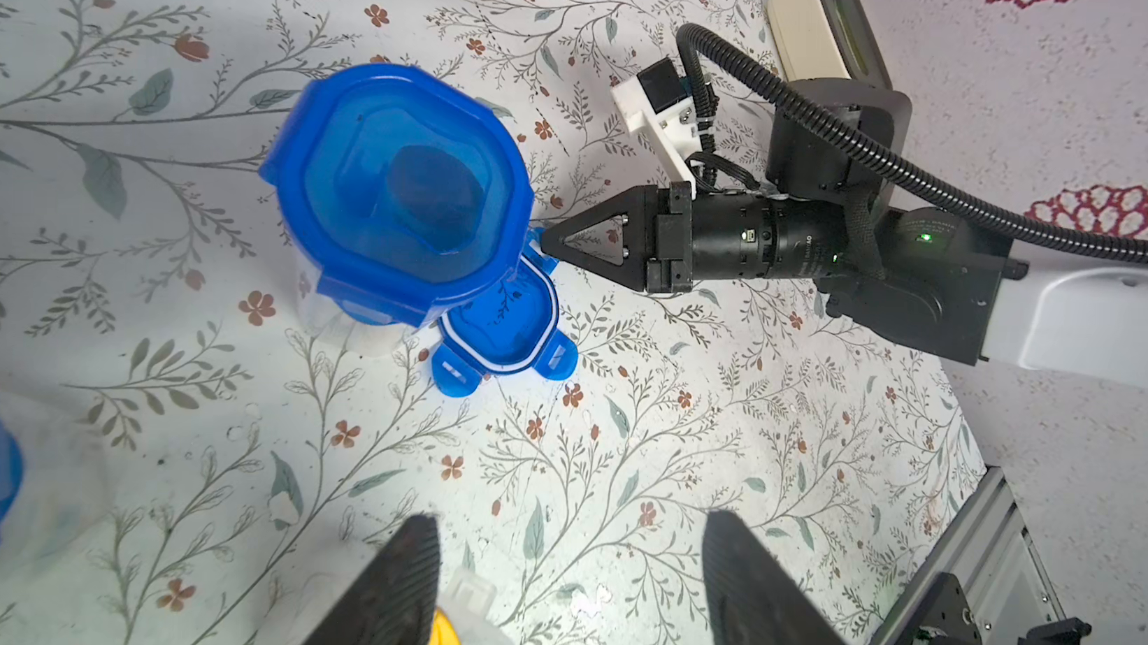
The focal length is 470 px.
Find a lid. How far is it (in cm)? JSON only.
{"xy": [394, 168], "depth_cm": 17.1}
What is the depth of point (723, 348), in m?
0.413
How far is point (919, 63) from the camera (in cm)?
61.8
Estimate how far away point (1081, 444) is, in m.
0.540
